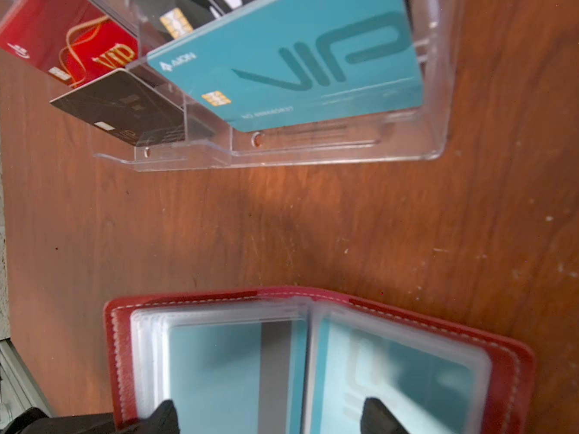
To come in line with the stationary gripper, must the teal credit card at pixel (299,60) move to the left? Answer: yes
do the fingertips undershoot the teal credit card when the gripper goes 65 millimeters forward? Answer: no
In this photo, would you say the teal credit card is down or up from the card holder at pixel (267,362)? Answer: up
